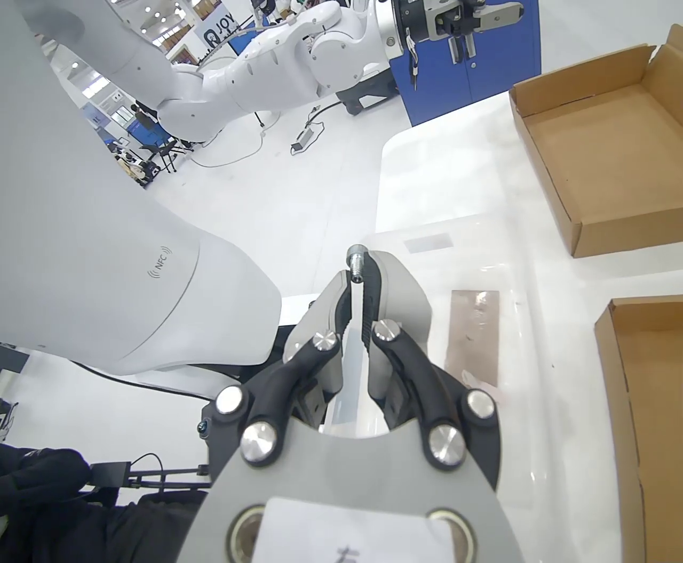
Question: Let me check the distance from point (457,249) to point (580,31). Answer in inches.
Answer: 98.2

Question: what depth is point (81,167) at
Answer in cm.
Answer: 22.0

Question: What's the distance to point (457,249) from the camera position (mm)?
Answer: 346

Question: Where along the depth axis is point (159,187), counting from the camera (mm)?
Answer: 3908

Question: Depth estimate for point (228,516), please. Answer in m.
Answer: 0.047

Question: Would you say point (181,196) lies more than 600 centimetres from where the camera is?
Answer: no

